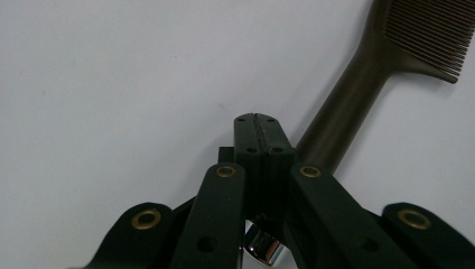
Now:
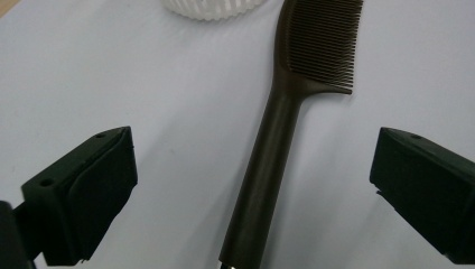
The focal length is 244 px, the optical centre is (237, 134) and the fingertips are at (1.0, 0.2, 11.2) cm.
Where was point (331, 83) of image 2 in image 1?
[433, 65]
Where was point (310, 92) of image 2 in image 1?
[404, 68]
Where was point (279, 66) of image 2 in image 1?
[372, 30]
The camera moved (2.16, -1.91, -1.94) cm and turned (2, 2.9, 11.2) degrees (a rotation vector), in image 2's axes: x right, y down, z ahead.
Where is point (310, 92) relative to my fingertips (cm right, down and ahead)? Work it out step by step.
In image 1: (404, 68)
Lens distortion: small
With the camera's turn undone = (404, 68) rotated by (-2, -2.9, -11.2) degrees = (371, 50)
Parallax in x = 371 - 310 = 61 px
Pixels from centre = 371 - 237 = 134 px
Depth = (focal length * move right - pixels from centre * move ahead) / parallax = (244 * 2.16 - 134 * (-1.94)) / 61 = (527.04 - (-259.96)) / 61 = 787 / 61 = 12.9 cm
Right of the camera = (x - centre x) * depth / focal length = (310 - 237) * 12.9 / 244 = 3.9 cm
Down from the camera = (y - centre y) * depth / focal length = (92 - 134) * 12.9 / 244 = -2.2 cm
From the fingertips = (right, down, depth) - fingertips = (3.9, -2.2, 12.9) - (1.0, 0.2, 11.2) = (2.9, -2.4, 1.7) cm
Between the fingers? no
